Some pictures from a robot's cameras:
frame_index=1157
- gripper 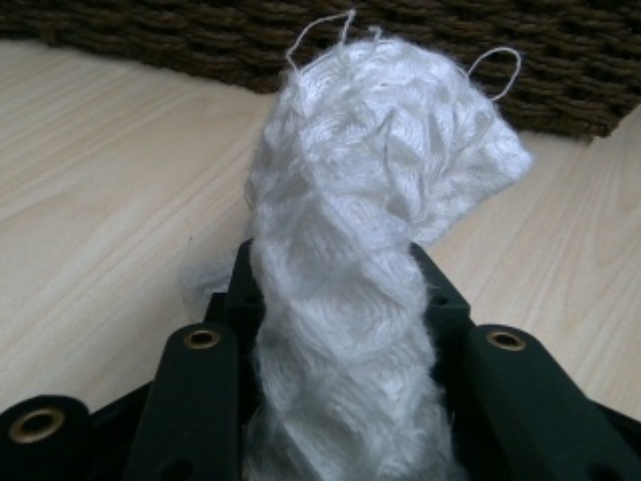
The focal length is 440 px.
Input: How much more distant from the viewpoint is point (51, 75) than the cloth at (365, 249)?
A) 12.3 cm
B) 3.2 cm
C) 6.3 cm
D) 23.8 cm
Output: A
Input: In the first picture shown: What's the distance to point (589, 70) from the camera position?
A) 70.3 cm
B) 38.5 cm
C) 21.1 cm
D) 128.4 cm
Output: C
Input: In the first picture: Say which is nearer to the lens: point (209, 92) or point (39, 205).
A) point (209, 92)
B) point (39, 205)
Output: B
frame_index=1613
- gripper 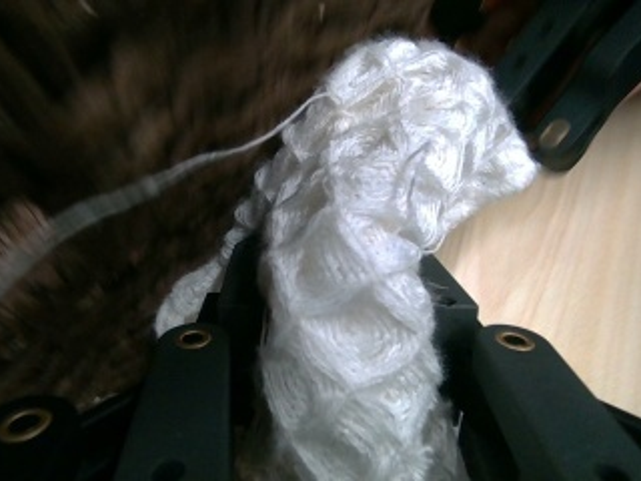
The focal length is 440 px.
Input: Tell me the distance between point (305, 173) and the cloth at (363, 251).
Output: 2.1 cm.
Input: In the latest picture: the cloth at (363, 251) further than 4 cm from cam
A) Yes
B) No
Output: A
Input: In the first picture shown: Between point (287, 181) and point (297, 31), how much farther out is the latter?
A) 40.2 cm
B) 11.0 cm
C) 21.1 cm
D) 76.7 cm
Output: B
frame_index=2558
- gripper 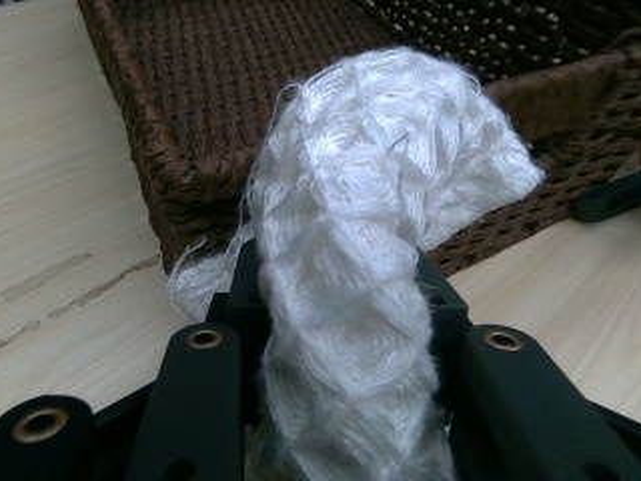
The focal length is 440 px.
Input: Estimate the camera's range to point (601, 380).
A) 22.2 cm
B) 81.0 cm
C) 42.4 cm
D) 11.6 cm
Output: A
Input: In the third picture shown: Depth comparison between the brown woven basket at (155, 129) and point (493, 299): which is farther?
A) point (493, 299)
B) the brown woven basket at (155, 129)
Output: A
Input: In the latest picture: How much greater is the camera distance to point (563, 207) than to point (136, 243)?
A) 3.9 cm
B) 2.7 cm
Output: A
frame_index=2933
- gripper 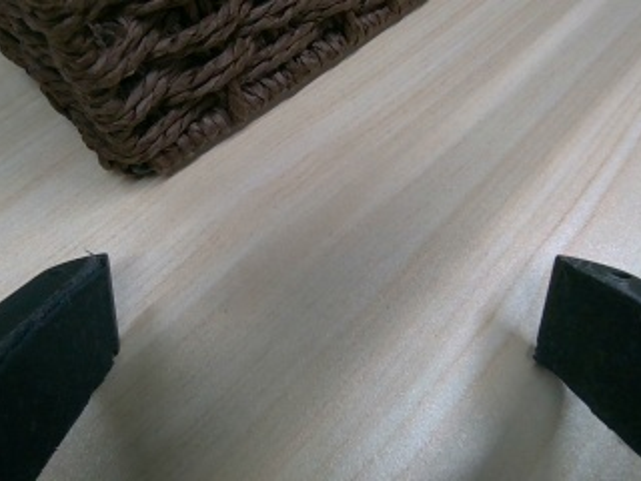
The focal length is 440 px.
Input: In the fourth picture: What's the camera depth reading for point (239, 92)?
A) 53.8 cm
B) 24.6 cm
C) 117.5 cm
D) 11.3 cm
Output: D
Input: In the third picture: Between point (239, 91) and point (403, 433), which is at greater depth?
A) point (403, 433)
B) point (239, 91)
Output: B
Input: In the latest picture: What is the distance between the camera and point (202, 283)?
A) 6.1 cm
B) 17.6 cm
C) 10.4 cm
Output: C
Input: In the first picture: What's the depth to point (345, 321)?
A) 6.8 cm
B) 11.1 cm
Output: A
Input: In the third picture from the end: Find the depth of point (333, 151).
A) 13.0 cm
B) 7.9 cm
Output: B
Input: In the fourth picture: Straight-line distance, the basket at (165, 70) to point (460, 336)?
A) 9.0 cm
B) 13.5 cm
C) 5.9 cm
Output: A
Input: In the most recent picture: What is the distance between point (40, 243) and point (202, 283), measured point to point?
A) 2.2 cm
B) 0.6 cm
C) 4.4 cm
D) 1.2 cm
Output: C
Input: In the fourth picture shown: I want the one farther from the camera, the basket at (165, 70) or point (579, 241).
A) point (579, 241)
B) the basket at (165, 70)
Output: A
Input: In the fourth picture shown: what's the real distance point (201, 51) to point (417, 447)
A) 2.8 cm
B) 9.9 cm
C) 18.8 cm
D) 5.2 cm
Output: B
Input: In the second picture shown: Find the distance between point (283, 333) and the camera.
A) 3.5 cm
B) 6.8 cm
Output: B
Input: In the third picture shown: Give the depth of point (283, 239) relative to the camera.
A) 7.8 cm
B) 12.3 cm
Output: A
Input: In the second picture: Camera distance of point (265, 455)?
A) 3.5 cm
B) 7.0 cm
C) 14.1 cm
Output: B
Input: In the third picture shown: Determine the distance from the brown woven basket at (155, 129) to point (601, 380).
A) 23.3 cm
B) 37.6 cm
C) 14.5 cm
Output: A
